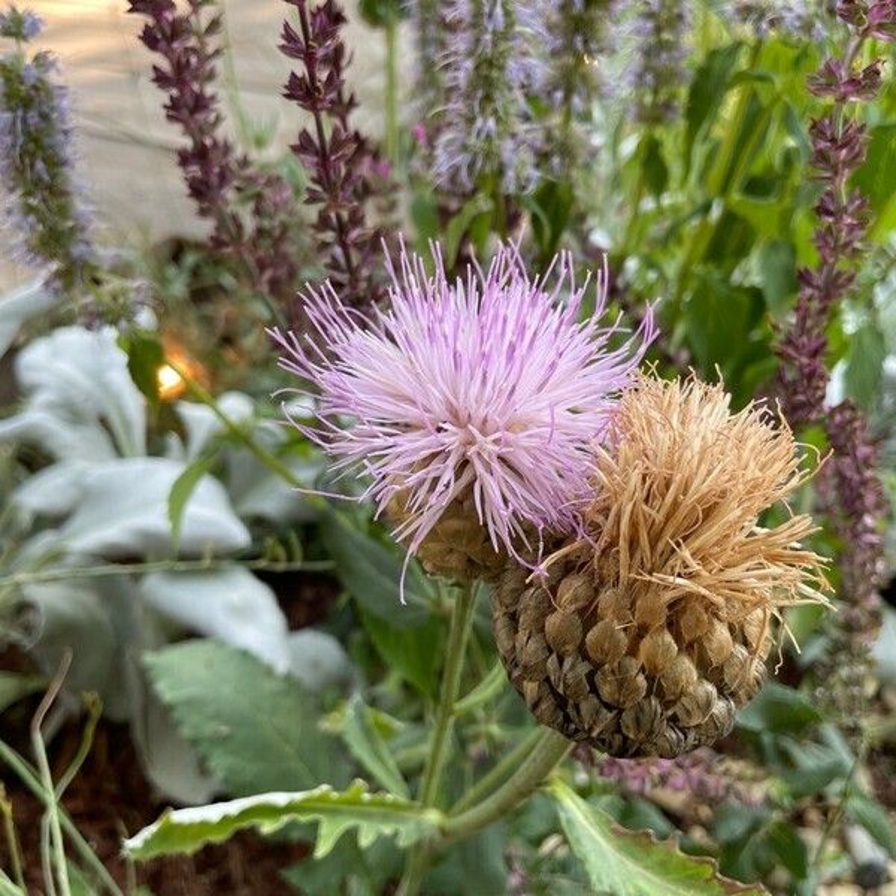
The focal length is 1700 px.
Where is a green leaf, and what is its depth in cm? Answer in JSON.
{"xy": [282, 814], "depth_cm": 26.5}
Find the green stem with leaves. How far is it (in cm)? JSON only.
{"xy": [441, 726], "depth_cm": 28.5}
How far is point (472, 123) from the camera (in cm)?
29.7
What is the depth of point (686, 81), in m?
0.343
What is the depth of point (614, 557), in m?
0.229
